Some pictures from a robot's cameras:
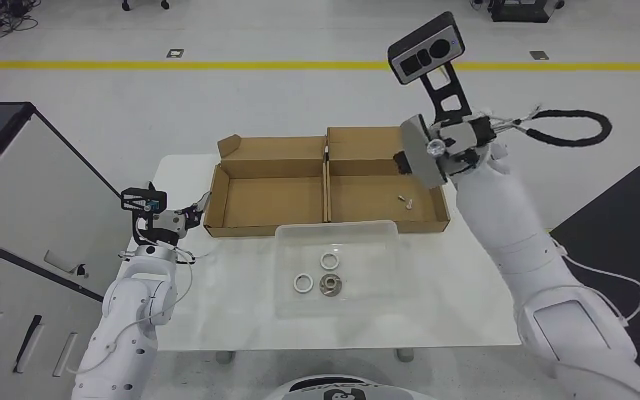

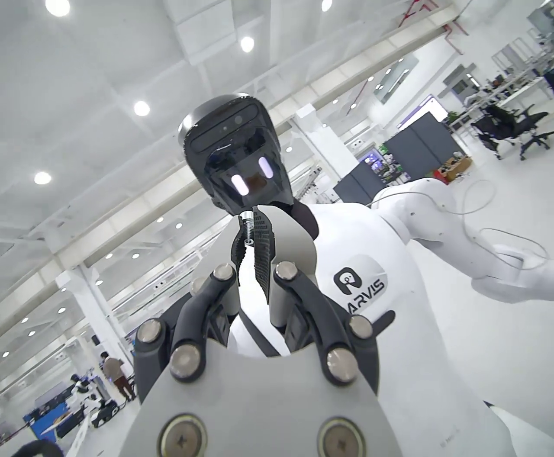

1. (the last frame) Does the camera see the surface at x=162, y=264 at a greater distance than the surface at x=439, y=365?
Yes.
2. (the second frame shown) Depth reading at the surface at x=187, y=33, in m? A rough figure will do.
Looks like 2.7 m.
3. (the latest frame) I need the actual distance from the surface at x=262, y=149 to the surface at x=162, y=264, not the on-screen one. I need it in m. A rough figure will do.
The distance is about 7.0 m.
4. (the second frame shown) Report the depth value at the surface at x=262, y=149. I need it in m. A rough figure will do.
It's 0.3 m away.
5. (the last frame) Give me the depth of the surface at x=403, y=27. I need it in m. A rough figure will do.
Its depth is about 4.1 m.
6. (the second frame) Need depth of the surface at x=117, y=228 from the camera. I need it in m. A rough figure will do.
About 4.5 m from the camera.
